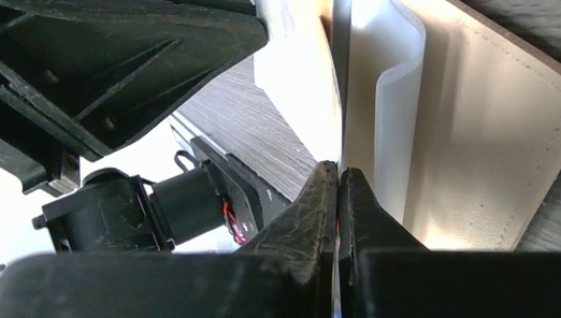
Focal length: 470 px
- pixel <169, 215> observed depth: 437 millimetres
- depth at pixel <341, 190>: 127 millimetres
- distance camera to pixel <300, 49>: 179 millimetres
